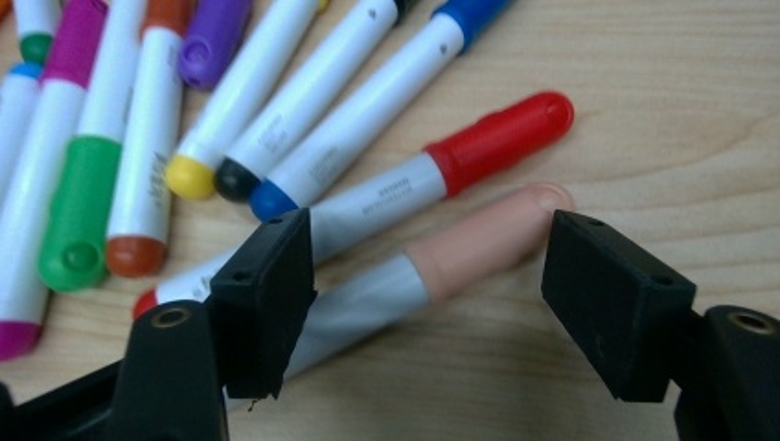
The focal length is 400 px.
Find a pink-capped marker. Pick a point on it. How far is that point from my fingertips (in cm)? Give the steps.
Where the fingertips would meet: pixel (421, 243), depth ≈ 11.2 cm
Pink-capped marker: pixel (460, 252), depth ≈ 10.9 cm
Forward = object depth - fingertip depth = 10.9 - 11.2 = -0.3 cm
Right of the fingertips ≈ 1.1 cm
Down from the fingertips ≈ 0.2 cm
Straight-line distance = √(forward² + right² + down²) = √((-0.3)² + 1.1² + 0.2²) = 1.2 cm
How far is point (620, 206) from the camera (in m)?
0.118
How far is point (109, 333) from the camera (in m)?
0.114
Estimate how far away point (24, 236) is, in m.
0.115
